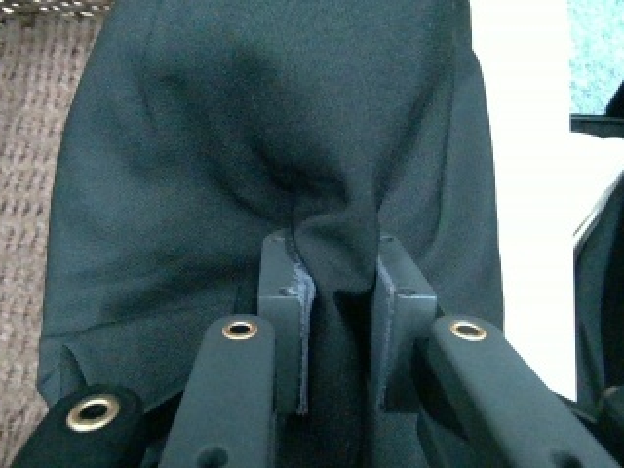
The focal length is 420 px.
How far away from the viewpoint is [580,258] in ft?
1.028

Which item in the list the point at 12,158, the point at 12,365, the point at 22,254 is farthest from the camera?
the point at 12,158

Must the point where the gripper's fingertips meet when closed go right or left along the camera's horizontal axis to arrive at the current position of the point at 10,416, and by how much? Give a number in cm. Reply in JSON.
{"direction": "left", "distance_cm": 21.5}

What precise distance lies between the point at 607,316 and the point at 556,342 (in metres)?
0.052

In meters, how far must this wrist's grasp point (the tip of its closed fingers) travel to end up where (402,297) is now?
0.041

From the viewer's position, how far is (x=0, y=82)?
0.361 m

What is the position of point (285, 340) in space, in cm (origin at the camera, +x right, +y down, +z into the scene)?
(-0.5, 1.9, 7.6)

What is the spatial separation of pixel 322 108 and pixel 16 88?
1.301 feet

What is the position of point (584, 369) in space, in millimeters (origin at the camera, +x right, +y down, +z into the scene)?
(185, 92, 297)

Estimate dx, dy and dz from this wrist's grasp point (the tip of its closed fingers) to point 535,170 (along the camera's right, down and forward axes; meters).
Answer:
(0.157, -0.052, 0.200)

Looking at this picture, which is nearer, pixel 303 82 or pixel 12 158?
pixel 303 82

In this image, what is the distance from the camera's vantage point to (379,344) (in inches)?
3.14

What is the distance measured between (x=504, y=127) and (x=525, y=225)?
77 mm

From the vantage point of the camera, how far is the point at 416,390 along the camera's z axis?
0.075 meters

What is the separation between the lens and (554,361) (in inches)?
10.92

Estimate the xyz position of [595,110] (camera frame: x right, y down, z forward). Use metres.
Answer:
(0.677, -0.297, 1.042)

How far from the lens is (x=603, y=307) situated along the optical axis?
0.999ft

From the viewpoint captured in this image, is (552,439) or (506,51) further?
(506,51)

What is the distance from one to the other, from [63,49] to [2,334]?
25.1cm

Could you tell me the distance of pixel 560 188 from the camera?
308 millimetres

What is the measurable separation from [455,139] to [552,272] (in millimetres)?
180

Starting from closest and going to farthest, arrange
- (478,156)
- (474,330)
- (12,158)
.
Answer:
(474,330), (478,156), (12,158)

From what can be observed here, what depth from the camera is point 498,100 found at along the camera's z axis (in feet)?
1.083

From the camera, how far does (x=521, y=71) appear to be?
1.102 ft

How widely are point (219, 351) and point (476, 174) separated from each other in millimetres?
127

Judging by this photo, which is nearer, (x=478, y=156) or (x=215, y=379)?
(x=215, y=379)

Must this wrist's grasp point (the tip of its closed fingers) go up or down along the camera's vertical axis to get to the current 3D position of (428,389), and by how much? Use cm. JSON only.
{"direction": "down", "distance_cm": 1.9}
